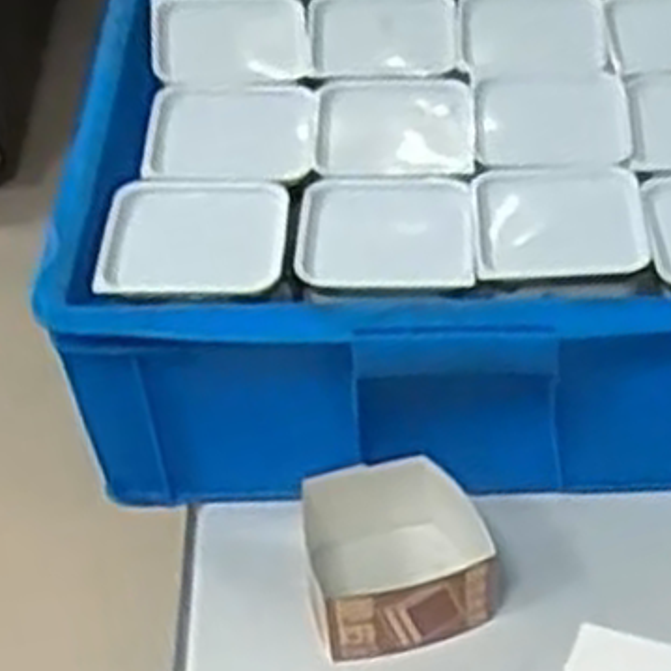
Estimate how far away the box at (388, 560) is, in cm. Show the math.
Edges: (384, 463), (417, 651)
Real size ≈ 10.5 cm
Apparent size = √((417 - 384)² + (651 - 463)²) = 191 px
Focal length ≈ 1460 px
Depth = focal length · real size / apparent size = 1460 · 10.5 / 191 = 80.3 cm
